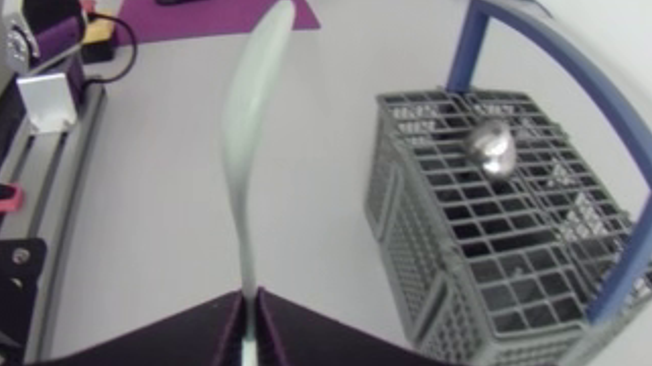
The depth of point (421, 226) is thirty centimetres.
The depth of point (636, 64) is seventy centimetres.
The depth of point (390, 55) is sixty-seven centimetres.
